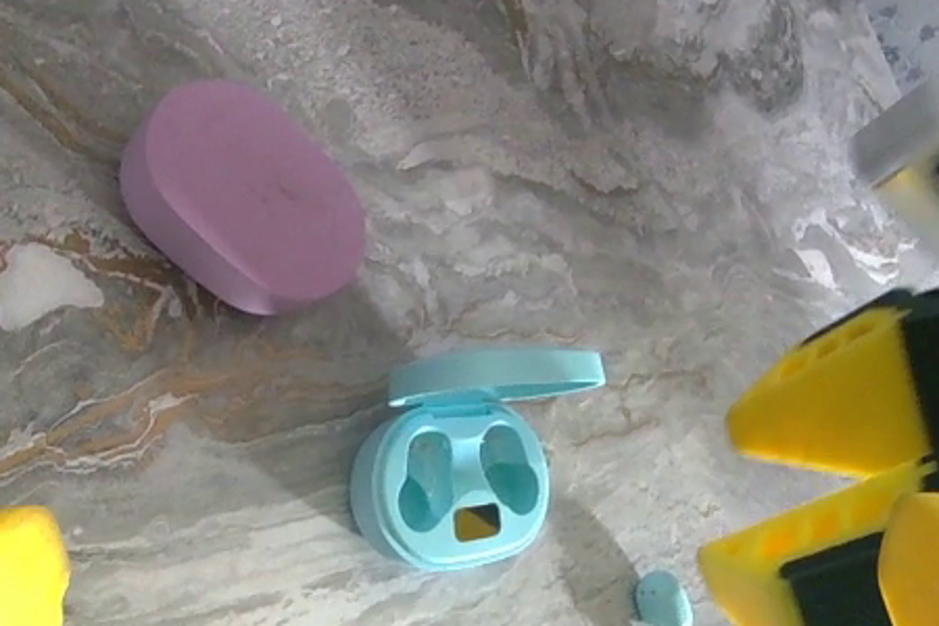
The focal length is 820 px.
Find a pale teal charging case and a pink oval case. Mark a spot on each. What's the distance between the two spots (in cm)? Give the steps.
Pale teal charging case: pixel (449, 487), depth ≈ 20.8 cm
Pink oval case: pixel (230, 190), depth ≈ 18.1 cm
Gap in the image plane ≈ 8.8 cm
Depth gap = 20.8 - 18.1 = 2.7 cm
Straight-line distance = √(gap in the image plane² + depth gap²) = √(8.8² + 2.7²) = 9.2 cm
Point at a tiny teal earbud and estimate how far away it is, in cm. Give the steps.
Position in the image: (662, 624)
Edges: (638, 617), (692, 620)
Size in pixels = √((692 - 638)² + (620 - 617)²) = 54 px
True size ≈ 1.7 cm
Distance = focal length × true size / size in pixels = 820 × 1.7 / 54 = 25.8 cm
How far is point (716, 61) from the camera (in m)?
0.408
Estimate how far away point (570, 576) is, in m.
0.249
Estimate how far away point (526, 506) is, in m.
0.222
